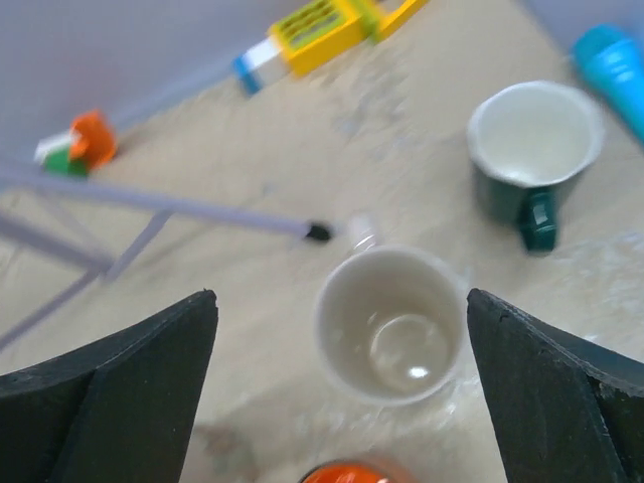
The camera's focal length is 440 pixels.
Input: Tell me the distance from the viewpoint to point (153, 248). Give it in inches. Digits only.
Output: 20
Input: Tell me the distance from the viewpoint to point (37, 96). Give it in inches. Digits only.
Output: 21
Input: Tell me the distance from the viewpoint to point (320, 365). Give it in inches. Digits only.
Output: 15
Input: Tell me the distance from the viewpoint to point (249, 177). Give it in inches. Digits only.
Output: 20
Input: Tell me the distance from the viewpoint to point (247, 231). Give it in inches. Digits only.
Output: 19
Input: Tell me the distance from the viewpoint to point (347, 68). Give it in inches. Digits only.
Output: 20
